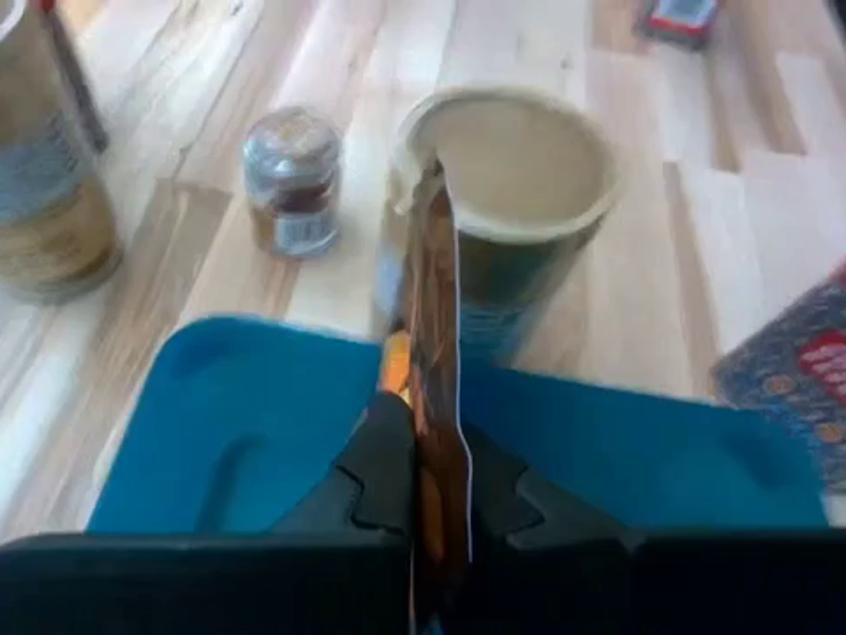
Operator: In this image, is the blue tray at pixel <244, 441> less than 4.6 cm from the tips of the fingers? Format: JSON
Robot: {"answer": false}
